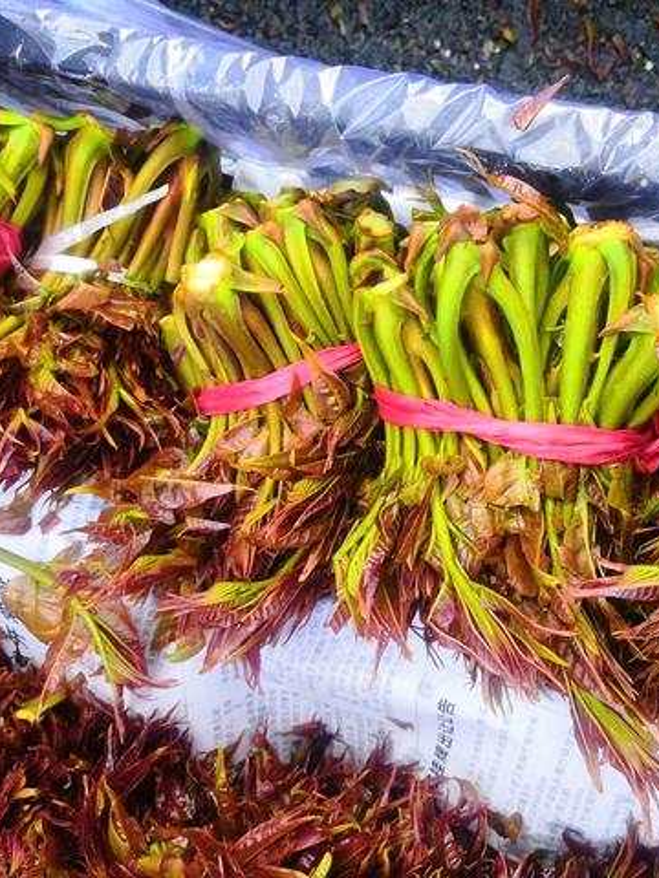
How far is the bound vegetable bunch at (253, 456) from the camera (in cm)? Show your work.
Opposite edges: (341, 182), (162, 648)
Real size ≈ 17.6 cm
Size in pixels = √((341 - 162)² + (648 - 182)²) = 499 px
Focal length ≈ 1180 px
Depth = focal length × real size / size in pixels = 1180 × 17.6 / 499 = 41.6 cm
